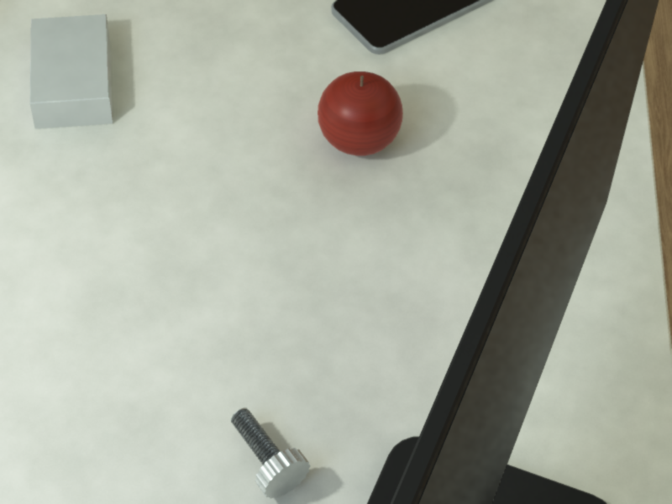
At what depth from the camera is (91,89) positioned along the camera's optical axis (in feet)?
4.108

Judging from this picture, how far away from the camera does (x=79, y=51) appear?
1.280 m

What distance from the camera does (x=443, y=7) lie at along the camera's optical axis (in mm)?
1360

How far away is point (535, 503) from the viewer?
3.421 feet

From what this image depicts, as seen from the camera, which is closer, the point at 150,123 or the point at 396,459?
the point at 396,459

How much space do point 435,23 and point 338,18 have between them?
89 millimetres

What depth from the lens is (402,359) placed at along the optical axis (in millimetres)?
1128

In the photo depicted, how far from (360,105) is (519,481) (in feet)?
1.113

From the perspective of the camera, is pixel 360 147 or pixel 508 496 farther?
pixel 360 147

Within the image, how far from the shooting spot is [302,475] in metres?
1.049

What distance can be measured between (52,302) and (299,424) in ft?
0.725

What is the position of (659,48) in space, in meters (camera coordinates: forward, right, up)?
(2.571, 0.560, 0.352)

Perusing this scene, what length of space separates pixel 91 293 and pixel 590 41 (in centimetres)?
58.4

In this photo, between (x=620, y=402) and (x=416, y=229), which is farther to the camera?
(x=416, y=229)

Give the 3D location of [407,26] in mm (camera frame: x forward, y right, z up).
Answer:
(1344, 65, 204)

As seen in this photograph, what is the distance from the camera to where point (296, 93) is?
1.299 metres

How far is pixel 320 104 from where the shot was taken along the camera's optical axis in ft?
4.034

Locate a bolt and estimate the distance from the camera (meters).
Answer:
(274, 461), 1.028 meters
